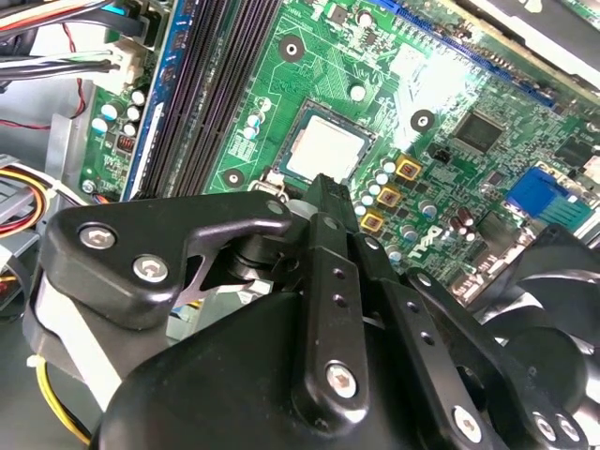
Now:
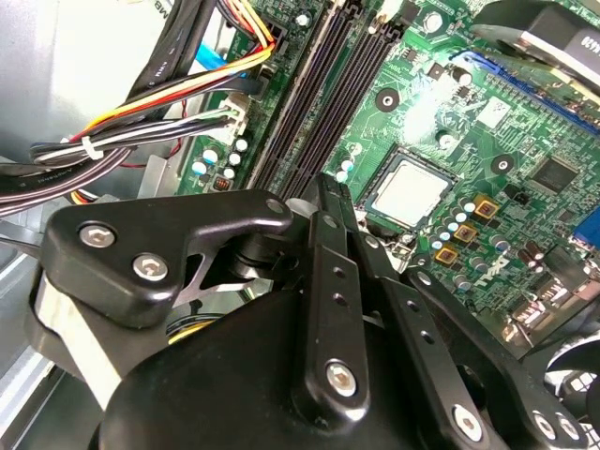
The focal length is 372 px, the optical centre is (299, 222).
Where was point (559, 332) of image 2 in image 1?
[481, 299]
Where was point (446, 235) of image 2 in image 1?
[369, 199]
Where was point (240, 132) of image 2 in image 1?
[129, 81]
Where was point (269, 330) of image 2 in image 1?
on the gripper
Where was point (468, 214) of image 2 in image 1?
[389, 175]
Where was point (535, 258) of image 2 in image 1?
[465, 224]
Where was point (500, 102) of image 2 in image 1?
[412, 50]
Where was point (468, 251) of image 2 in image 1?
[397, 219]
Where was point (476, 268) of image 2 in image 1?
[405, 236]
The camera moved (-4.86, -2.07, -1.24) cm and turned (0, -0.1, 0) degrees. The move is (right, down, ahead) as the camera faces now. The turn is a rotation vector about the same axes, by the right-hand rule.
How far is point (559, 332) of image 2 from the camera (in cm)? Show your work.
Same point in image 1: (481, 299)
Lens distortion: small
Without the rotation = (481, 299) rotated by (0, 0.1, 0) degrees = (482, 299)
Parallax in x = 482 - 559 = -77 px
Pixels from centre = 482 - 299 = 183 px
Depth = (focal length * move right - pixels from centre * move ahead) / parallax = (372 * (-4.86) - 183 * (-1.24)) / (-77) = (-1807.92 - (-226.92)) / (-77) = -1581 / (-77) = 20.5 cm
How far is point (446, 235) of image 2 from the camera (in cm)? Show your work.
Same point in image 1: (369, 199)
Lens distortion: small
Without the rotation = (369, 199) rotated by (0, 0.1, 0) degrees = (370, 199)
Parallax in x = 370 - 446 = -76 px
Pixels from centre = 370 - 299 = 71 px
Depth = (focal length * move right - pixels from centre * move ahead) / parallax = (372 * (-4.86) - 71 * (-1.24)) / (-76) = (-1807.92 - (-88.04)) / (-76) = -1719.88 / (-76) = 22.6 cm
